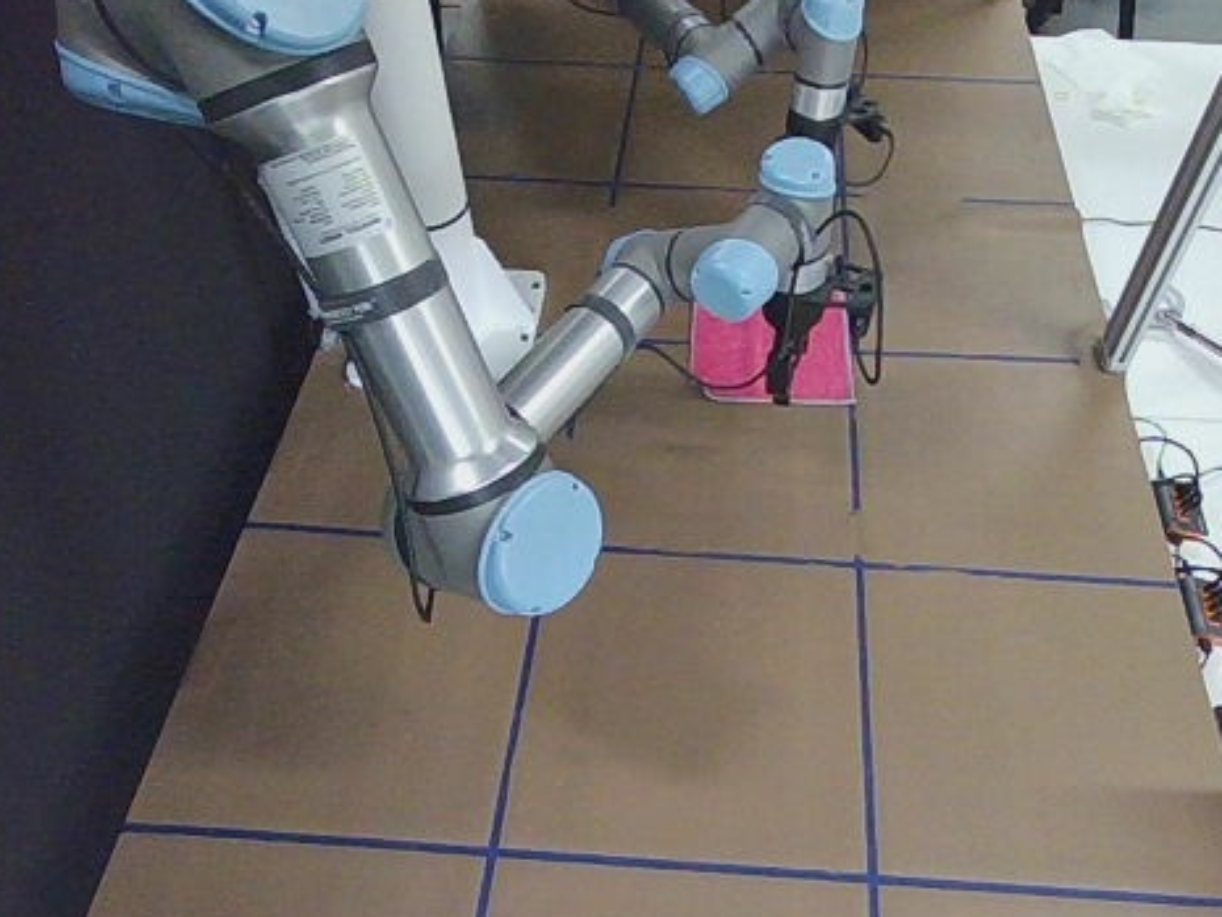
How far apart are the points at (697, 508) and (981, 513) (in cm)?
37.6
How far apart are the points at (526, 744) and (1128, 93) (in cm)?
190.6
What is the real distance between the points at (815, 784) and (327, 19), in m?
0.826
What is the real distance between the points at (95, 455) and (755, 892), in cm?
85.7
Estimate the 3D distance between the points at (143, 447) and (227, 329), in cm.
27.5
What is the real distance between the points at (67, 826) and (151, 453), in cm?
44.7
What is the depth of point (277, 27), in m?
0.545
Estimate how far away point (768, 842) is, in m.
1.031
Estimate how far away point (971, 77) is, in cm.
194.0
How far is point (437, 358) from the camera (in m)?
0.690
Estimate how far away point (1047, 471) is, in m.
1.331
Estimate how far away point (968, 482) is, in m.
1.321
